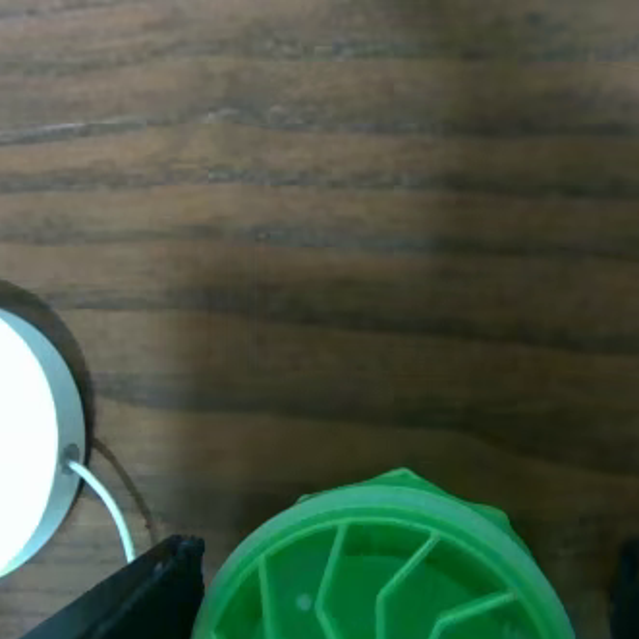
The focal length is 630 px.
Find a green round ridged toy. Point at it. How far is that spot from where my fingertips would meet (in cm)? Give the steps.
Where the fingertips would meet: at (392, 571), depth ≈ 9.5 cm
Green round ridged toy: at (383, 597), depth ≈ 7.8 cm
Forward = object depth - fingertip depth = 7.8 - 9.5 = -1.7 cm
Right of the fingertips ≈ -0.1 cm
Down from the fingertips ≈ -0.3 cm
Distance = √(forward² + right² + down²) = √((-1.7)² + (-0.1)² + (-0.3)²) = 1.7 cm
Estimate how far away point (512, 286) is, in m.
0.101
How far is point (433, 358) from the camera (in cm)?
10.2
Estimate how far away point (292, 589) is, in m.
0.081
